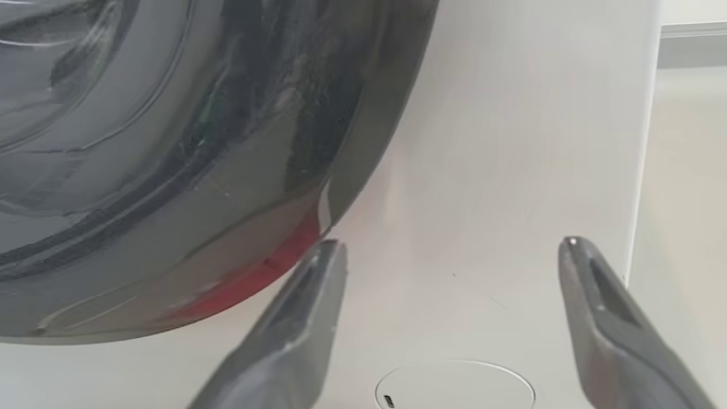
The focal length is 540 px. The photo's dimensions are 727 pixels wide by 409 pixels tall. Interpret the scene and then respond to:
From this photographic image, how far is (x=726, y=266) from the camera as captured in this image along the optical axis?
484mm

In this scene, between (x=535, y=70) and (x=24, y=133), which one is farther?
(x=24, y=133)

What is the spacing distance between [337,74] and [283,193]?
0.200ft

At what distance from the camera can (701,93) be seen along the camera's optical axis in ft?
2.420

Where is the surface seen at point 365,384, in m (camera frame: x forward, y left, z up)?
(0.379, -0.001, -0.128)

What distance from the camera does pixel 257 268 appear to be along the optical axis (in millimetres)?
275

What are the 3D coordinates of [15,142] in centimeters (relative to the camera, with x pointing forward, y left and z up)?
(27.3, 15.4, 2.7)

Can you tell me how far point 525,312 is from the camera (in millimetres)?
307

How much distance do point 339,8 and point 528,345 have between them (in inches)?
9.28

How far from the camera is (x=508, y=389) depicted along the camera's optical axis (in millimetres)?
361

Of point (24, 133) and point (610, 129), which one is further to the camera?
point (24, 133)

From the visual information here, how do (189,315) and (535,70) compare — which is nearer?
(535,70)

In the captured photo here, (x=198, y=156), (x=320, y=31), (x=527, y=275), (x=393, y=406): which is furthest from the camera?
(x=393, y=406)

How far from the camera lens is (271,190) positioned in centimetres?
24.0

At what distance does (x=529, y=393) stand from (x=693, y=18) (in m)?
0.655

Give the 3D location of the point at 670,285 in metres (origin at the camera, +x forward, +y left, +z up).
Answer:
(0.488, -0.307, -0.081)

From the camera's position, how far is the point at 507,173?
246 millimetres

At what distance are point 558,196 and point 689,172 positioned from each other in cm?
47.7

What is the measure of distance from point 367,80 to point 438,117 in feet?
0.149

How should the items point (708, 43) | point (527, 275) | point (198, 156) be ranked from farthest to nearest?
point (708, 43) → point (527, 275) → point (198, 156)

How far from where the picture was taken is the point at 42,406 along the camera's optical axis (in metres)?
0.462

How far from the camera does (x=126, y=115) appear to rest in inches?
9.67

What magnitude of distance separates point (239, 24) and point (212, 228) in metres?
0.094
